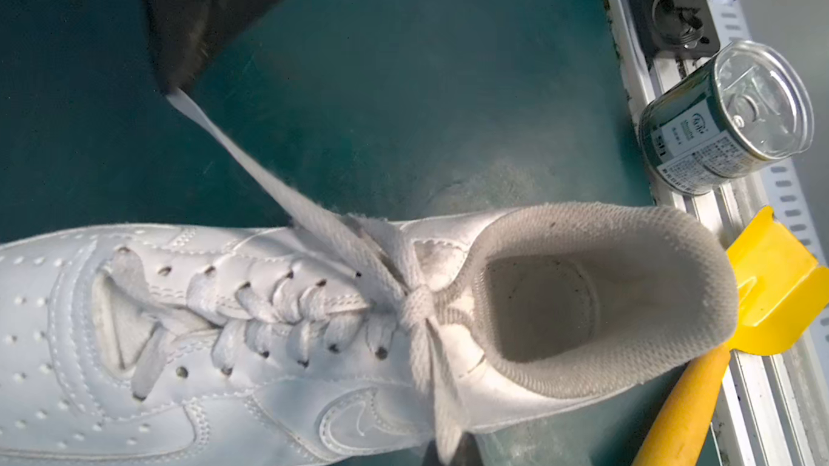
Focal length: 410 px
Given the knot seen at [419, 306] and the shoe seen at [127, 353], the closer one to the gripper is the knot.
